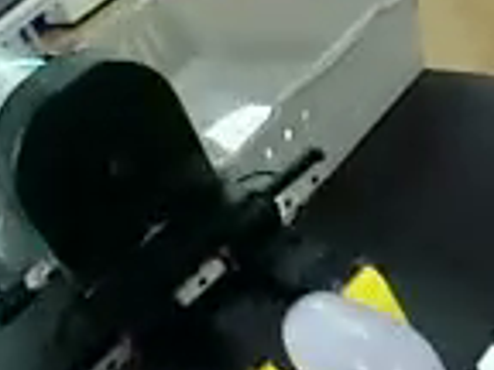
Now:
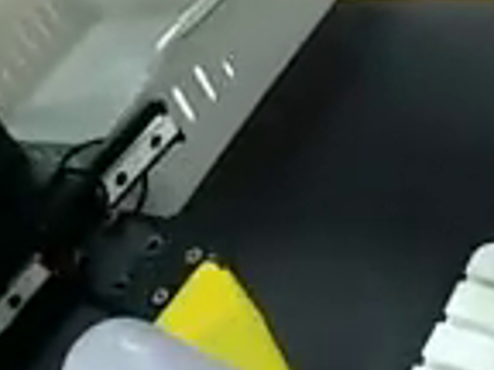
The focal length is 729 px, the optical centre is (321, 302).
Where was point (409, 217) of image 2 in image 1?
[474, 262]
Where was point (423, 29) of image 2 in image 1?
out of view
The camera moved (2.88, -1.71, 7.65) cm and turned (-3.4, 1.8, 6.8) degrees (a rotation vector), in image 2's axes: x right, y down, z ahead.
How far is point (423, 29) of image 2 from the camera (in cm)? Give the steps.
Match in image 1: out of view, so can't triangulate
Estimated depth: about 41.2 cm
